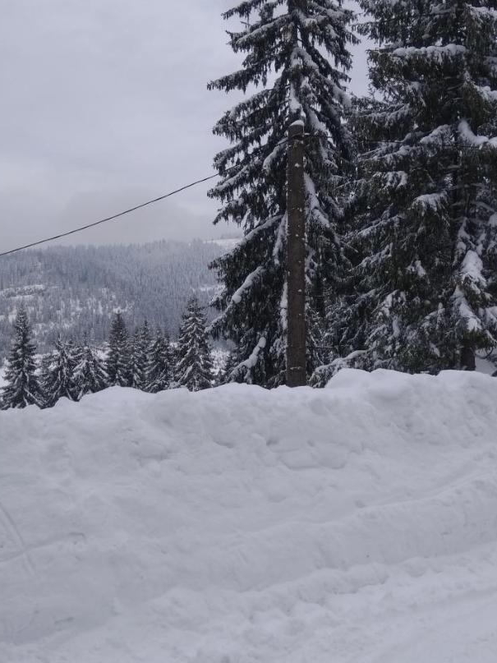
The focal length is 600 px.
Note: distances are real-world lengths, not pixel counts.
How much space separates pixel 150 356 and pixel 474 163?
155ft

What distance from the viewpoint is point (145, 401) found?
19.4 feet

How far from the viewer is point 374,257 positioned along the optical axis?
12.7m

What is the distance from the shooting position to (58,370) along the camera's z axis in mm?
54901

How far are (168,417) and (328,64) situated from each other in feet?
40.7

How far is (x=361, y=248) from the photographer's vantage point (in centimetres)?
1387

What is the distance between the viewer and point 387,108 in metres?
13.3

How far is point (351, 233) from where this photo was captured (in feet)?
47.9

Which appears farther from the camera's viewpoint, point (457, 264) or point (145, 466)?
point (457, 264)

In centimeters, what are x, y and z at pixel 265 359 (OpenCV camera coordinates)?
(47, 71, 1546)

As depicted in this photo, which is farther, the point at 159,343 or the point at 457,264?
the point at 159,343

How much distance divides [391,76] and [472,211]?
331cm

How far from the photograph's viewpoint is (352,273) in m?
13.7

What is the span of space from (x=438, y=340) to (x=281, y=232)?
15.5 ft

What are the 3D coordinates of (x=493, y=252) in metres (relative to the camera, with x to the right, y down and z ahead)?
(4.85, -1.57, 11.50)

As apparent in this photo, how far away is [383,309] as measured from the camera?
12238mm

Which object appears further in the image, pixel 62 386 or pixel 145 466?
pixel 62 386

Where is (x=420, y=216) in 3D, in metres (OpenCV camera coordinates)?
(3.37, -2.26, 11.50)

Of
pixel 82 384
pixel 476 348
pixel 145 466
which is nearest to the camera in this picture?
pixel 145 466

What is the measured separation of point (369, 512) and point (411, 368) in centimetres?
693

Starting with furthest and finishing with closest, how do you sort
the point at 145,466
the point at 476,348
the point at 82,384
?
the point at 82,384, the point at 476,348, the point at 145,466

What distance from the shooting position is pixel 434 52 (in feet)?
37.4

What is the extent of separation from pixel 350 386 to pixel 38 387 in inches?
1848
